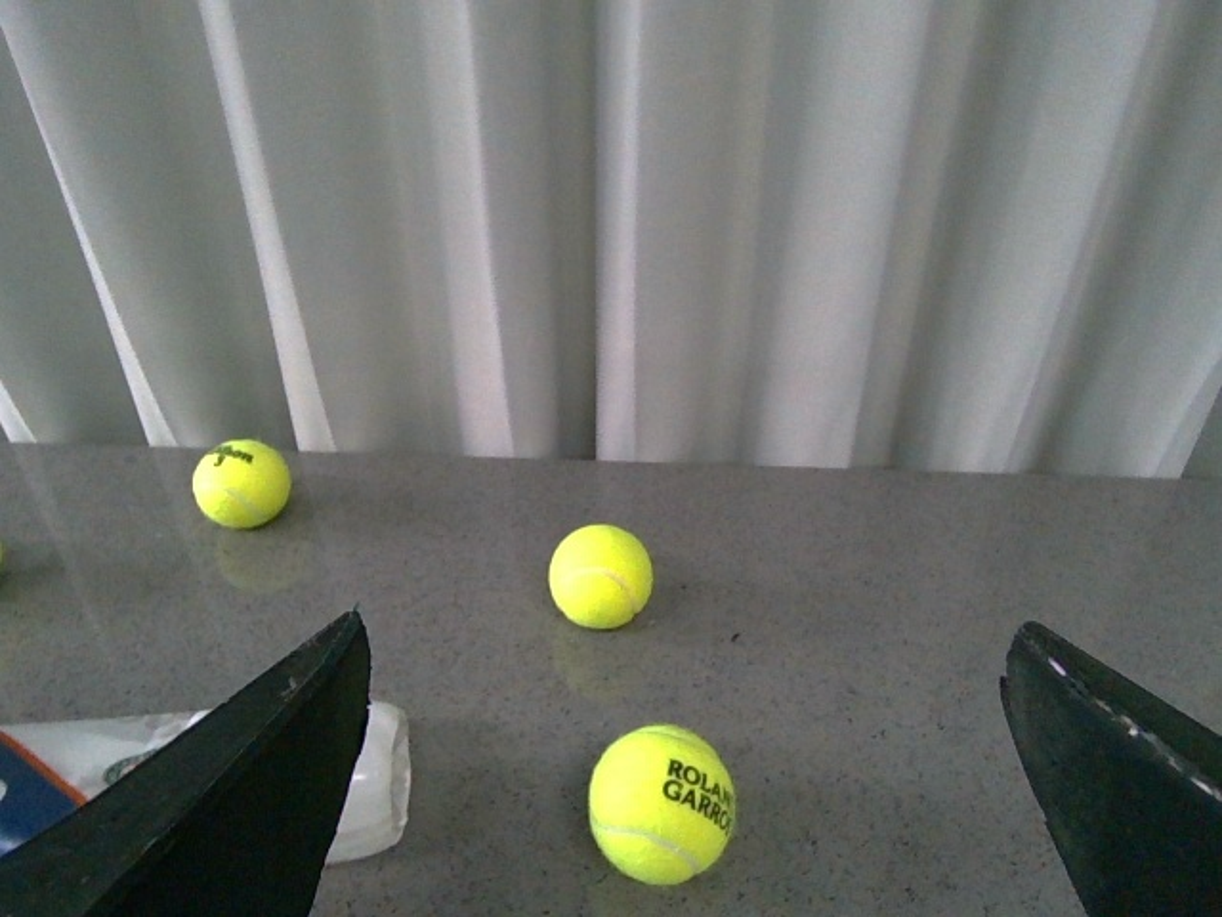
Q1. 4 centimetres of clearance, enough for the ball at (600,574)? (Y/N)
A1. N

